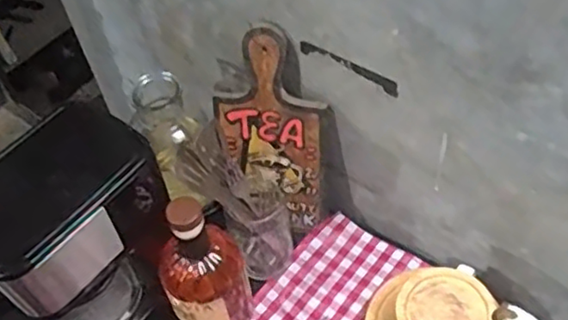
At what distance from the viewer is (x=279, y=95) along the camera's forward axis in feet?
2.539

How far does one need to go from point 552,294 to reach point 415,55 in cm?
33.0

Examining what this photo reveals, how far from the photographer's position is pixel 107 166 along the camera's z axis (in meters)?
0.647

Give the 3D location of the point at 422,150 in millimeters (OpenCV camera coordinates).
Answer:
(151, -11, 707)

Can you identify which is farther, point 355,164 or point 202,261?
point 355,164

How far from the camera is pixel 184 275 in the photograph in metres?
0.688

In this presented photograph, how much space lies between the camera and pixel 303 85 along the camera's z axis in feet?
2.495

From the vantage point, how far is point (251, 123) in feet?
2.645

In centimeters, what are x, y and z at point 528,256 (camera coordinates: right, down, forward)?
(27.0, 10.7, 71.2)

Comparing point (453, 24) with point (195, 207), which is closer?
point (453, 24)

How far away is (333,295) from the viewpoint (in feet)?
2.662

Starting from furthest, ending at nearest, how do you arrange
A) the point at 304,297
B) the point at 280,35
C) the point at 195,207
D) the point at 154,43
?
the point at 154,43 > the point at 304,297 > the point at 280,35 > the point at 195,207

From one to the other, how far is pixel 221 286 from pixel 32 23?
7.154 ft

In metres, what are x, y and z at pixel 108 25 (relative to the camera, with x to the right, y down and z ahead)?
(-0.278, -0.213, 1.032)

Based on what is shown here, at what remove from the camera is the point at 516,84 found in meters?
0.564

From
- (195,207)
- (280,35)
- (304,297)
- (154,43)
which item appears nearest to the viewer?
(195,207)

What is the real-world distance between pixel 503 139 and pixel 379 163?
0.192 m

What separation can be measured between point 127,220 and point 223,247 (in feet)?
0.351

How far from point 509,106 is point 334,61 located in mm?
209

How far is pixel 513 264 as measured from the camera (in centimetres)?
74.6

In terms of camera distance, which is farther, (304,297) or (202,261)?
(304,297)

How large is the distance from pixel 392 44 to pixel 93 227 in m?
0.374

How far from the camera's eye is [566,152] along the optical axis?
1.898 feet
